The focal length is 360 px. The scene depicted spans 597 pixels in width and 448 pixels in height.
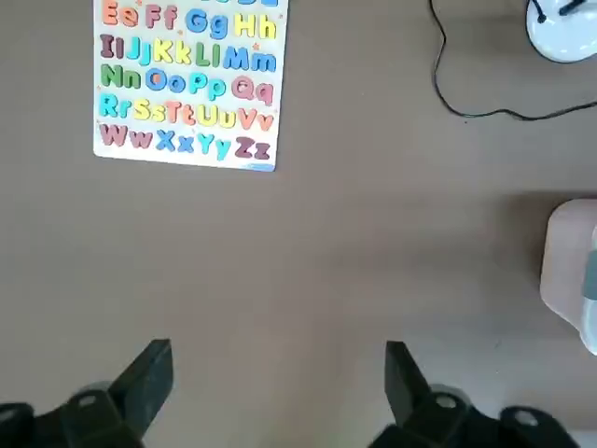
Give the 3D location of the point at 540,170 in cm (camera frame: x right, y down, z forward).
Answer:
(39.8, -9.7, 59.4)

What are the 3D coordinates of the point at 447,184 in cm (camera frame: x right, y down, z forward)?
(24.5, -7.5, 60.1)

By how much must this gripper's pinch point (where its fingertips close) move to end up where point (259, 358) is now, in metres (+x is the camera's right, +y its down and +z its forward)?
(-0.066, 0.187, 0.506)

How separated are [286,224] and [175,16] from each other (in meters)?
0.371

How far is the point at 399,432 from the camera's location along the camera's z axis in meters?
0.079

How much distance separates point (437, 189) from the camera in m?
0.602

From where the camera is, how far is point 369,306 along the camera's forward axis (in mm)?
640

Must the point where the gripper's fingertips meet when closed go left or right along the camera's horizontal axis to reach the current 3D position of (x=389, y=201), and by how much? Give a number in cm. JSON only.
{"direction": "right", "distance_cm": 15.8}

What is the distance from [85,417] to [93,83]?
0.631 m

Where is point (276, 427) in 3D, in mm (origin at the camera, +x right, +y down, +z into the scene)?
(-45, 380, 688)

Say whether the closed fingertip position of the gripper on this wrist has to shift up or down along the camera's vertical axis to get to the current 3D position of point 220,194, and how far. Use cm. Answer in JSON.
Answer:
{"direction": "up", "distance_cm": 10.9}

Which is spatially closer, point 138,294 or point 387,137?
point 387,137

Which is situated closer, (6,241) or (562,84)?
(562,84)

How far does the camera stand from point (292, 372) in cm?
66.6

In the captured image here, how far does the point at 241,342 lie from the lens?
0.656 m

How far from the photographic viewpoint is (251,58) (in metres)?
0.569

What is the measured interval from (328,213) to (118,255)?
0.373 m

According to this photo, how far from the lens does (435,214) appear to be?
61.0 centimetres

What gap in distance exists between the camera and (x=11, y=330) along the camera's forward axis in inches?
25.97

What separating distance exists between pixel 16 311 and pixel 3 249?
4.54 inches

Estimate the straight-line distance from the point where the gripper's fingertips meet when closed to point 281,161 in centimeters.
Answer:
47.1

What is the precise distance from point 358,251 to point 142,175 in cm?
38.8

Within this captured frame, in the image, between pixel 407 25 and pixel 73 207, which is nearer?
pixel 407 25

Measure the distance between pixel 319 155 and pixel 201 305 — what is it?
0.335 m

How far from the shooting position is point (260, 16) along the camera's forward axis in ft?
1.829
